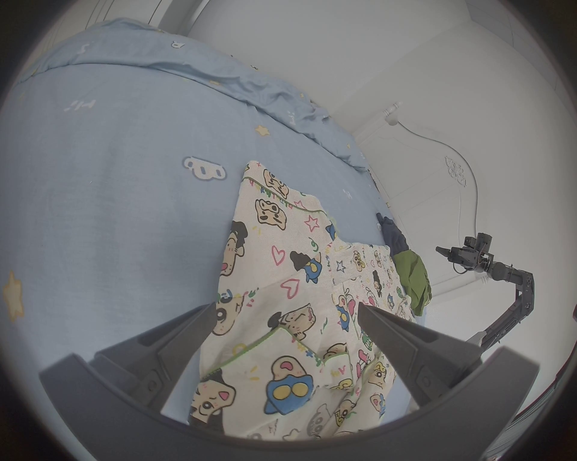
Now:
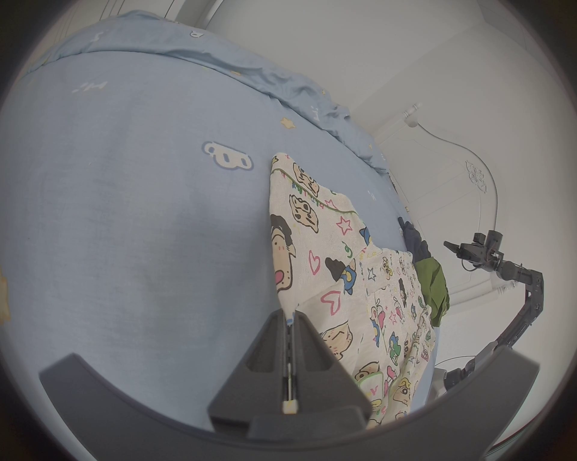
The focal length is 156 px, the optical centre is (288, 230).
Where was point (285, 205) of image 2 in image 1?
[251, 209]
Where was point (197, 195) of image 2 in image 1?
[179, 204]
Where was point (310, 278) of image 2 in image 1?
[272, 268]
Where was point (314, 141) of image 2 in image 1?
[288, 145]
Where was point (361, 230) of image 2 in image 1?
[327, 227]
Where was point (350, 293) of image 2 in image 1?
[315, 281]
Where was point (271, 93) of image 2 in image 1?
[248, 101]
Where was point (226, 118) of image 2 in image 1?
[203, 131]
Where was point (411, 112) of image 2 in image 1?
[391, 111]
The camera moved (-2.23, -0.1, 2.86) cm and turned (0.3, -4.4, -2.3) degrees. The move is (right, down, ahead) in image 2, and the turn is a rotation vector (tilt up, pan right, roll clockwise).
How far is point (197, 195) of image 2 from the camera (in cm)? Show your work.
Same point in image 1: (179, 204)
Lens distortion: too large to triangulate
Depth by eye: about 10.5 cm
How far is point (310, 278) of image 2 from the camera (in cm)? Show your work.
Same point in image 1: (272, 268)
Lens distortion: small
With the camera's turn undone = (272, 268) rotated by (-0.3, 4.4, 2.3) degrees = (282, 268)
Shift in x = 282 - 310 = -28 px
Pixels from centre = 282 - 288 = -6 px
Depth = (focal length * move right - pixels from centre * move ahead) / shift = (156 * (-2.23) - (-6) * 2.86) / (-28) = (-347.88 - (-17.16)) / (-28) = -330.72 / (-28) = 11.8 cm
